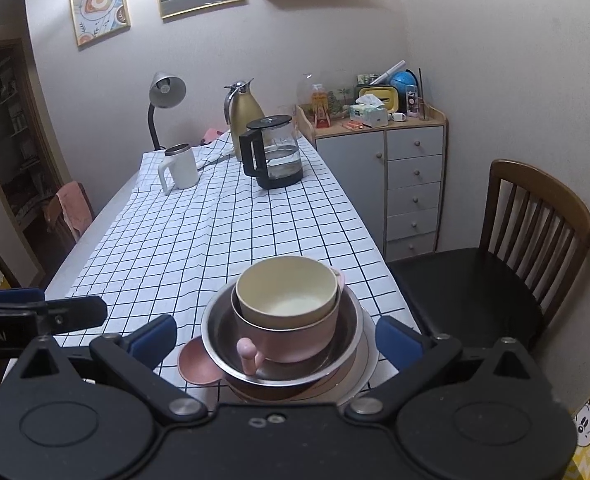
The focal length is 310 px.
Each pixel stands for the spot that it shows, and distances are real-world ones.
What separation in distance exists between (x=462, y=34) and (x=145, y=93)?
1.389 m

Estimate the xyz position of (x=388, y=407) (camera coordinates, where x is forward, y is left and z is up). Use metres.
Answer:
(0.056, -0.020, -0.035)

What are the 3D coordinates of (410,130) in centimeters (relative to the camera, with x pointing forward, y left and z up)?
(116.3, -48.5, 45.5)

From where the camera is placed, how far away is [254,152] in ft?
2.553

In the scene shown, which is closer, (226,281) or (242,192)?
(226,281)

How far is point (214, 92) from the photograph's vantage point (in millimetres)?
1283

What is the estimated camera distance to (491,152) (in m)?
0.924

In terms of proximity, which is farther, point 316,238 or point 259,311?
point 316,238

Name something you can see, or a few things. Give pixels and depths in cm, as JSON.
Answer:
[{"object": "counter", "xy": [185, 229], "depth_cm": 72.9}, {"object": "steel bowl", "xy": [218, 316], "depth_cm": 36.5}]

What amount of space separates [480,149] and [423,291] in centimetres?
60.7

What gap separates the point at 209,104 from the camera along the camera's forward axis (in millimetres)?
1310

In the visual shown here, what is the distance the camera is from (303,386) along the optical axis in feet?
0.946

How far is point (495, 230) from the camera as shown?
3.089 feet

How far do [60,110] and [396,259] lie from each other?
75.90 inches

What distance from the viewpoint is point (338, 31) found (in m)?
1.194

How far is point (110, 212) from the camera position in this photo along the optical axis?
90.7 centimetres

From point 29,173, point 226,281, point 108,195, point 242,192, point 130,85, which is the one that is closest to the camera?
point 226,281

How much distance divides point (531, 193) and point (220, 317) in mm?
943
